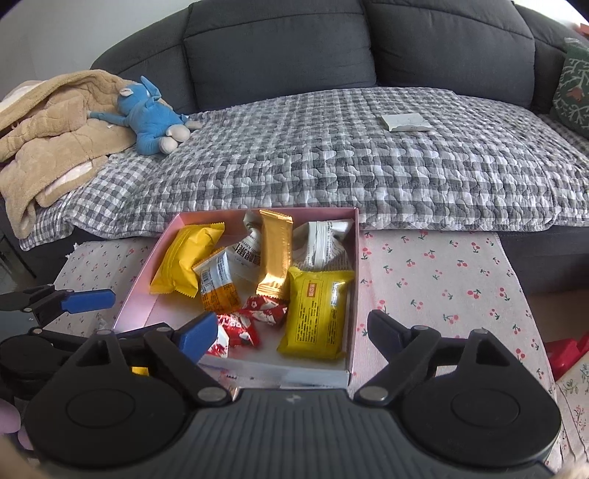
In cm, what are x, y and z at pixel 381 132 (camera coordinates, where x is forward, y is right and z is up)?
(39.2, 14.3, 18.8)

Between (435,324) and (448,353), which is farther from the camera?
(435,324)

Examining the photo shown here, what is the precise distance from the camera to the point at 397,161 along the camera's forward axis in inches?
13.22

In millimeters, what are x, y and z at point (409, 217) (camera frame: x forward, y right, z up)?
(319, 147, 40)

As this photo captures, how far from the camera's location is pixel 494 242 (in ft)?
0.98

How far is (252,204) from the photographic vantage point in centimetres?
37.5

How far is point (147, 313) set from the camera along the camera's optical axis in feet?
0.99

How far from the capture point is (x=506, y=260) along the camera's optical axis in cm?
27.6

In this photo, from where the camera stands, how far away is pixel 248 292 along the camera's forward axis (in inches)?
11.63

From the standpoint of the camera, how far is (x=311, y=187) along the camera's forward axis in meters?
0.35

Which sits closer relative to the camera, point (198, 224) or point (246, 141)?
point (198, 224)

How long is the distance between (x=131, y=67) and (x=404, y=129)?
0.95m

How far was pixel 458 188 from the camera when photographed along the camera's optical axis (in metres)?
0.31

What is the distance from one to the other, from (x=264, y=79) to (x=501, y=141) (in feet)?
2.04

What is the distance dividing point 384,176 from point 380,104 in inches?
11.98

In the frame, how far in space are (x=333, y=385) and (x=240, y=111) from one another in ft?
2.19

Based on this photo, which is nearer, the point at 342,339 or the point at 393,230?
the point at 342,339
